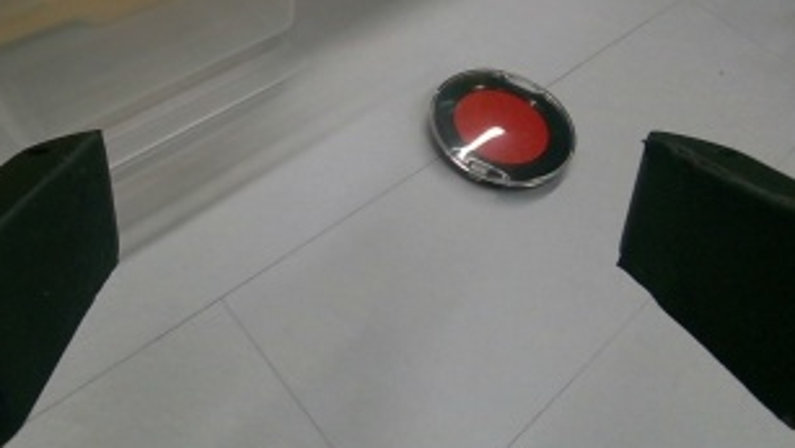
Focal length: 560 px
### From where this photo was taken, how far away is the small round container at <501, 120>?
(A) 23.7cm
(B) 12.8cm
(A)

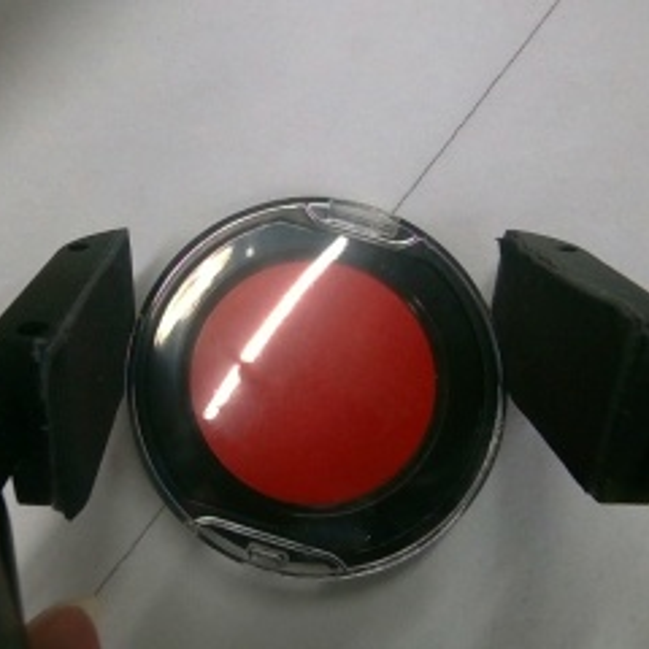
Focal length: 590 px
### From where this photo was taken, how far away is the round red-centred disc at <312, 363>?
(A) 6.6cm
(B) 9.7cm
(B)

